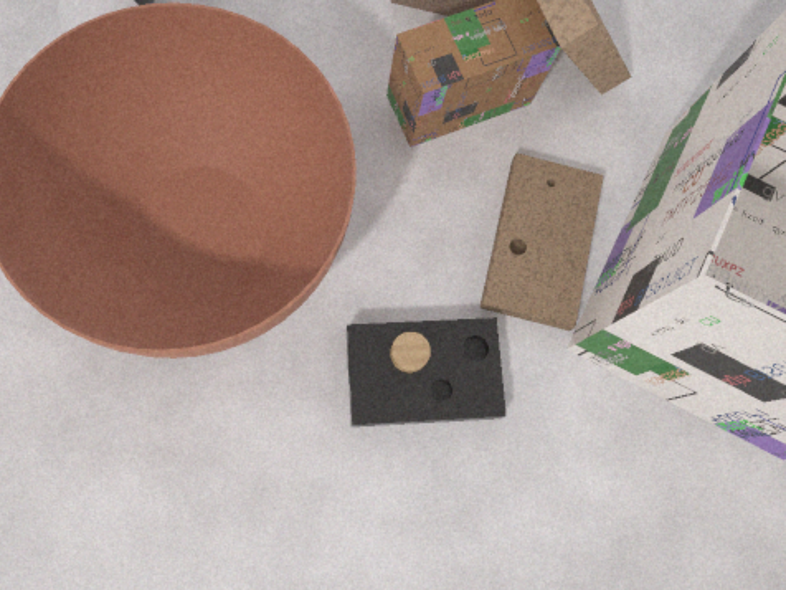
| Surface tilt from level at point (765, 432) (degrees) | 90 |
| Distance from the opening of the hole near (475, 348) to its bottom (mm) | 9 |
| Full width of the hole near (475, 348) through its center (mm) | 16 |
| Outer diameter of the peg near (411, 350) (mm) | 23 |
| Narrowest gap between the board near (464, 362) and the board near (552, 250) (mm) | 8 |
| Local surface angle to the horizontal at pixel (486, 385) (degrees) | 0 |
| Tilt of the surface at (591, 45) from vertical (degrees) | 0 |
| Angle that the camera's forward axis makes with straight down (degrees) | 15 |
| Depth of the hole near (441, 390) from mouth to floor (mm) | 8 |
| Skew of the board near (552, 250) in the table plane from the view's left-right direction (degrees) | 77 |
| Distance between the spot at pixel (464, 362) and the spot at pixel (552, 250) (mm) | 94 |
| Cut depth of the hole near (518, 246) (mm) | 10 |
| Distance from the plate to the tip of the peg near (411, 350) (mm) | 9 |
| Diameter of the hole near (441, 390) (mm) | 13 |
